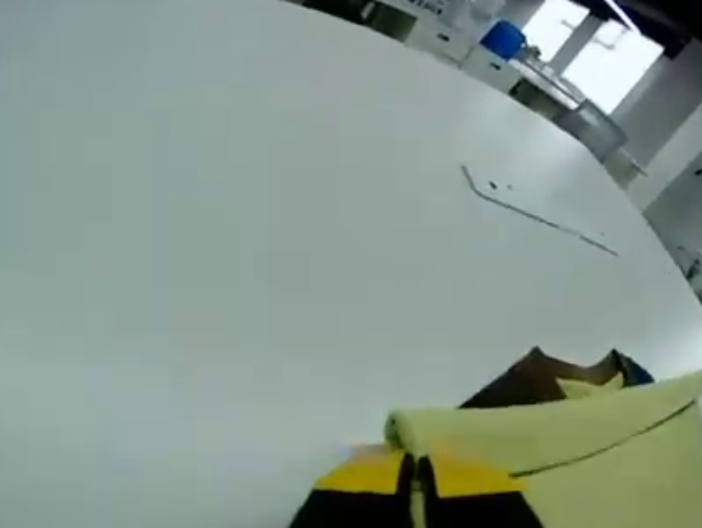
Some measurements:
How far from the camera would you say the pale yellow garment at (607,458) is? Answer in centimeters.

16.6 centimetres

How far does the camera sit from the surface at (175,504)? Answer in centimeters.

10.6 centimetres

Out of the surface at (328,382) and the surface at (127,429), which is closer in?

The surface at (127,429)

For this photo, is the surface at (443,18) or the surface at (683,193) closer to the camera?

The surface at (443,18)

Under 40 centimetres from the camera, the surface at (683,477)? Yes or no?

Yes

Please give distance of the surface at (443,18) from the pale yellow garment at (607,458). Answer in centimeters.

265.9 centimetres

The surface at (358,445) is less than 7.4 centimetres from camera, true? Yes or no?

No

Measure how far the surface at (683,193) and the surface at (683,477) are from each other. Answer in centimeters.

553.6 centimetres

